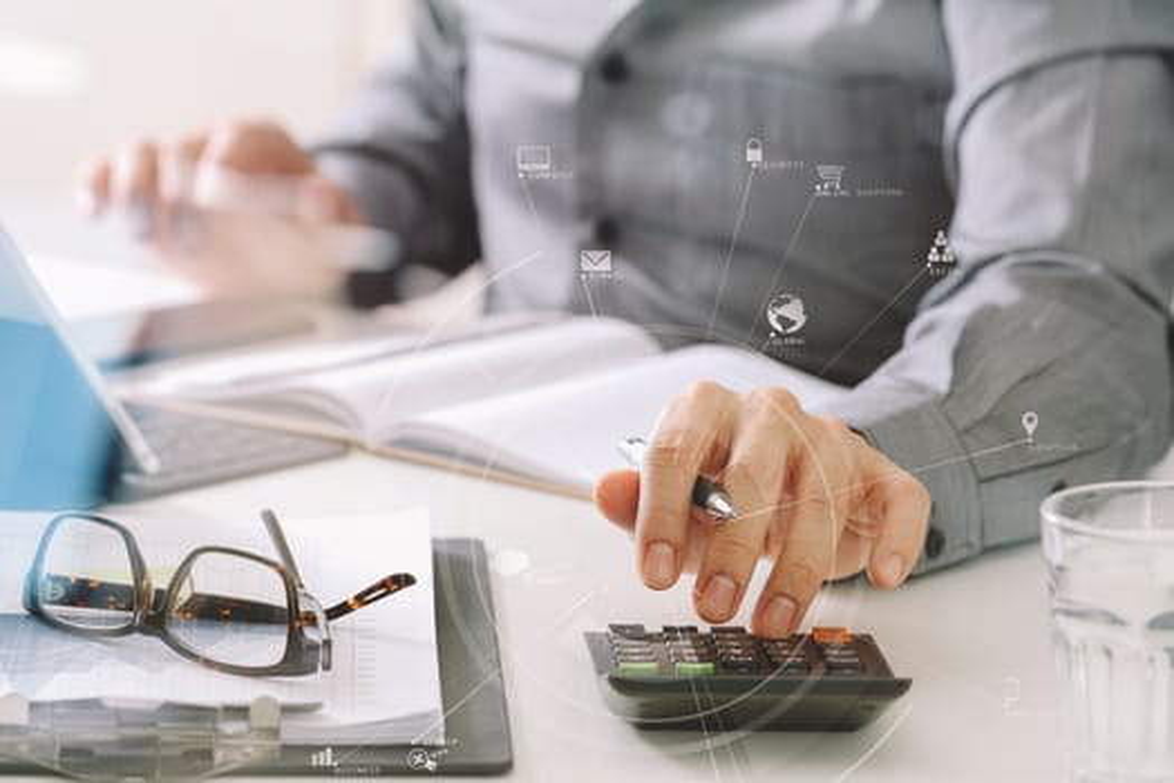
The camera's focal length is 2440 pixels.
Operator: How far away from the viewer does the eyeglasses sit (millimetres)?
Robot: around 1032 mm
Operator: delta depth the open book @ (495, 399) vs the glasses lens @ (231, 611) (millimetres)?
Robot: around 155 mm
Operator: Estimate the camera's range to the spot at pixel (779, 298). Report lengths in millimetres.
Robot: around 1032 mm
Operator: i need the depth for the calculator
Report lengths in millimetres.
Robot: around 986 mm
